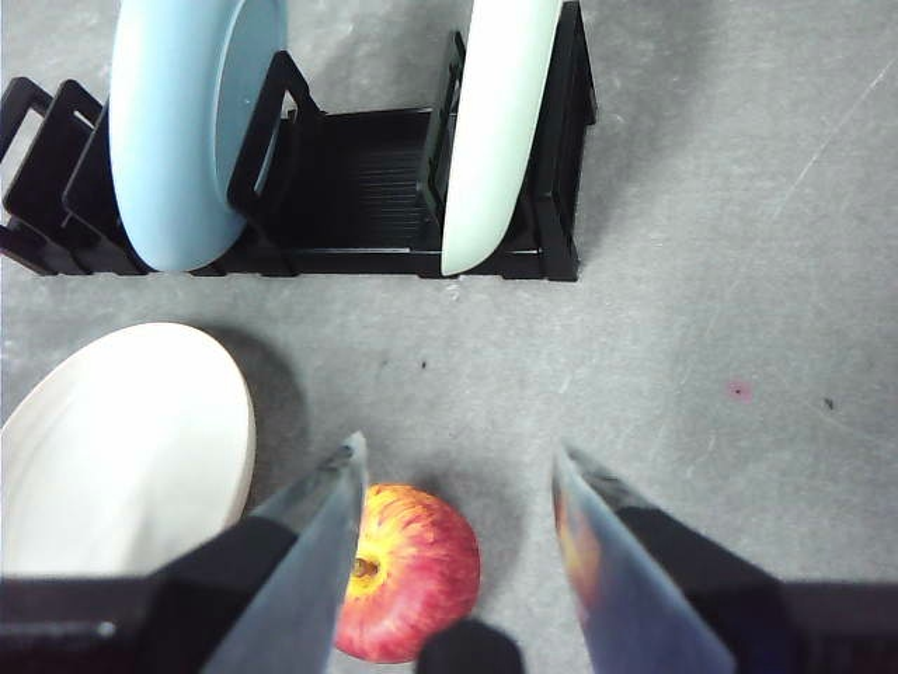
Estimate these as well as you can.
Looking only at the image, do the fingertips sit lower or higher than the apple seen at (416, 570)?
higher

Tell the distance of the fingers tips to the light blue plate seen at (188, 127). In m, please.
0.217 metres

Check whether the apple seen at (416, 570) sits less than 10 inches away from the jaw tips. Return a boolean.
true

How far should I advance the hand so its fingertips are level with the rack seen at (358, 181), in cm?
30.5 centimetres

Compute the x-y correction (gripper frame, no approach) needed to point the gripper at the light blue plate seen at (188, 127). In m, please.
left: 0.117 metres, then up: 0.057 metres

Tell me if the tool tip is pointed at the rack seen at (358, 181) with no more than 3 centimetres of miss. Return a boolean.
false

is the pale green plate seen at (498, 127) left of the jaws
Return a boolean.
false

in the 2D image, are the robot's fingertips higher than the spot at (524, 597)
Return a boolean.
true

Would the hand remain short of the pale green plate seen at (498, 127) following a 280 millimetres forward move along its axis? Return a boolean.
false

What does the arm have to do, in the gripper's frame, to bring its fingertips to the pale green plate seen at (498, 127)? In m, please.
right: 0.014 metres, then up: 0.061 metres, then forward: 0.113 metres

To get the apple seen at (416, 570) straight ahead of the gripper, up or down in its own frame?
down

